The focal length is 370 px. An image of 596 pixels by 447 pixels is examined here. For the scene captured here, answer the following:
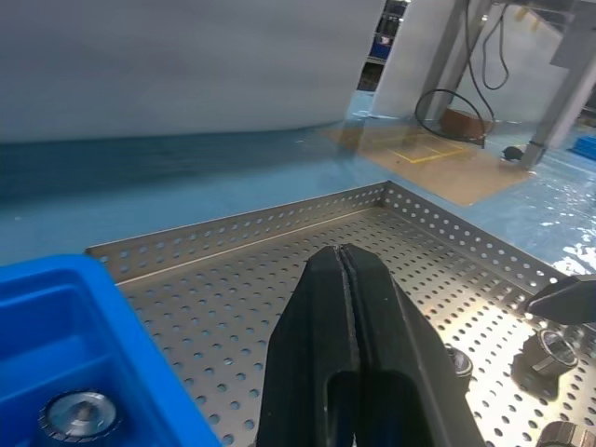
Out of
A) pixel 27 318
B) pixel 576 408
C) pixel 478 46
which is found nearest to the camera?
pixel 27 318

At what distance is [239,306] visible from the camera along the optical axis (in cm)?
29.0

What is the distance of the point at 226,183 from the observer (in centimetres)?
46.0

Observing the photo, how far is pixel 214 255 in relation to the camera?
13.20 inches

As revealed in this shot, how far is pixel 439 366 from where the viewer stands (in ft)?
0.205

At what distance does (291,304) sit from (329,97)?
2.444 feet

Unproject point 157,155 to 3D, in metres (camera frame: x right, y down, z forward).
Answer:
(-0.184, -0.091, 0.484)

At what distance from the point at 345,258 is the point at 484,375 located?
261 mm

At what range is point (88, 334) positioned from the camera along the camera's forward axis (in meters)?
0.208

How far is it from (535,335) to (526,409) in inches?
2.54

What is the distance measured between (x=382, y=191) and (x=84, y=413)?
41.0 centimetres

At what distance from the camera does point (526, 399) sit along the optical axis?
272 millimetres

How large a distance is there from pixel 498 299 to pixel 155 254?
1.092ft

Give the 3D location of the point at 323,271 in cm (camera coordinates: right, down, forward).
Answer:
(0.6, 1.0, 7.9)

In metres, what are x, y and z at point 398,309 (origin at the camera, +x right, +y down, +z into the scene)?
(0.019, 0.016, 0.070)

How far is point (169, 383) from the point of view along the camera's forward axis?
0.161 m

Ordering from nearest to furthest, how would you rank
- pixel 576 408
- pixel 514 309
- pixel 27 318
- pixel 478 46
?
pixel 27 318 → pixel 576 408 → pixel 514 309 → pixel 478 46

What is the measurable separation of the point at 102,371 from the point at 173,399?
5.3 cm

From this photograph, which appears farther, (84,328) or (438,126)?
(438,126)

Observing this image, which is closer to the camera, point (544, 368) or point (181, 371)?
point (181, 371)

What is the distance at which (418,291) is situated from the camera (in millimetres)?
357

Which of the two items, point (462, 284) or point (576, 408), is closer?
point (576, 408)

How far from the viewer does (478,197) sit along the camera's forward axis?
612 mm
